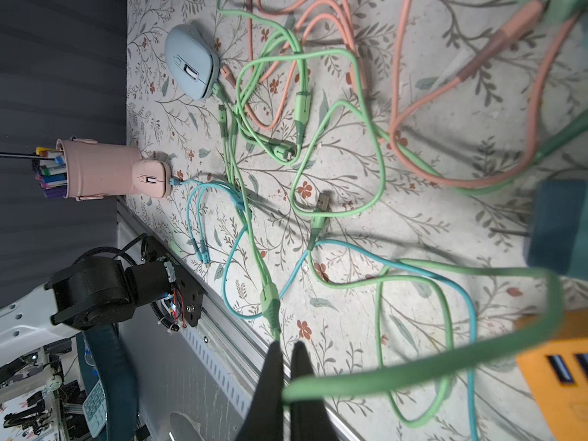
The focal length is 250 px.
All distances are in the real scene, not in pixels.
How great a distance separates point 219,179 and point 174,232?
0.538 feet

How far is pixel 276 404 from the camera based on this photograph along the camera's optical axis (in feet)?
0.216

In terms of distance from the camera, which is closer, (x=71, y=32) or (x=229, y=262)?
(x=229, y=262)

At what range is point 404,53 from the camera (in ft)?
0.552

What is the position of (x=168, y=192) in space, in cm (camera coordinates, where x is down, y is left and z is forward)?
(-4.4, 20.9, 40.6)

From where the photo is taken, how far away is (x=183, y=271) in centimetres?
40.5

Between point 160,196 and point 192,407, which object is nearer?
point 160,196

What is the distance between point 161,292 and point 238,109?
0.305 m

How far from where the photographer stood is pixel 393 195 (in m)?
0.184

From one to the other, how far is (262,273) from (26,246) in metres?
0.595

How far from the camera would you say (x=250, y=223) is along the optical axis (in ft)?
0.882

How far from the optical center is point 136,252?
559 millimetres

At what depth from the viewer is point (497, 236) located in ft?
0.487

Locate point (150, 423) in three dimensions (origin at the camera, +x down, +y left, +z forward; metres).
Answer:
(0.470, 0.357, 0.616)

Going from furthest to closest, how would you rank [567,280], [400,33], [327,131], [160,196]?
[160,196] > [327,131] > [400,33] > [567,280]

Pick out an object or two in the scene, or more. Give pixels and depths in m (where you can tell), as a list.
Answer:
- pink mouse [151,178]: 0.390 m
- green cable [406,366]
- pink pen cup [97,173]: 0.421 m
- loose green USB plug [323,200]: 0.219 m

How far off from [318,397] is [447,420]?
0.176m

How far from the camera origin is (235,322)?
33.7cm
